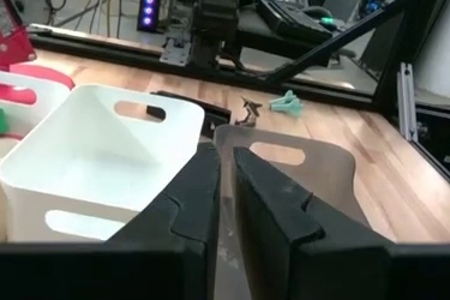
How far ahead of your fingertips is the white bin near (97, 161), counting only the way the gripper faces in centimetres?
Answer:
About 28.4 cm along the axis.
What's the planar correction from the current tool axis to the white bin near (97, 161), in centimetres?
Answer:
The gripper should go 11.5 cm to the left and 16.1 cm down.
